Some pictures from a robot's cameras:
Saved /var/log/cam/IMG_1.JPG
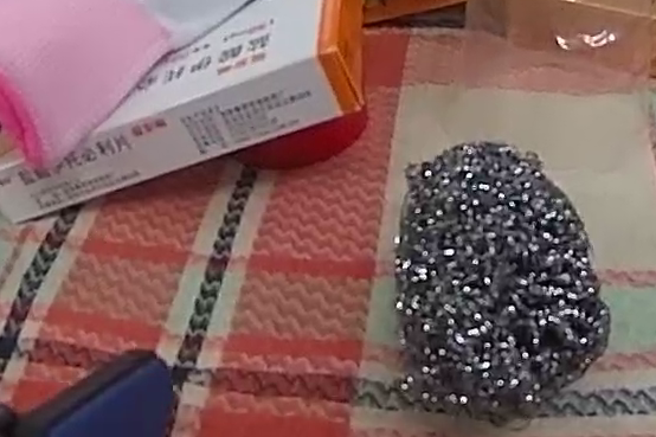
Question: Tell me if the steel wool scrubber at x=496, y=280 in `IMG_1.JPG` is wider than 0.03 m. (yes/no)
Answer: Yes.

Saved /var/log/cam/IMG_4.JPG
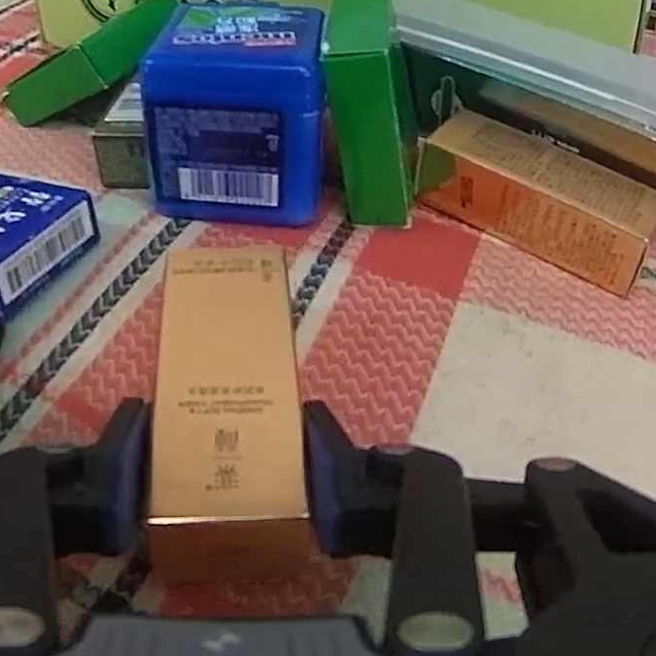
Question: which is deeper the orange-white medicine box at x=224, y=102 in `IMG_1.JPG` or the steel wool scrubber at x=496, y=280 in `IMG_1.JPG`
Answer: The orange-white medicine box.

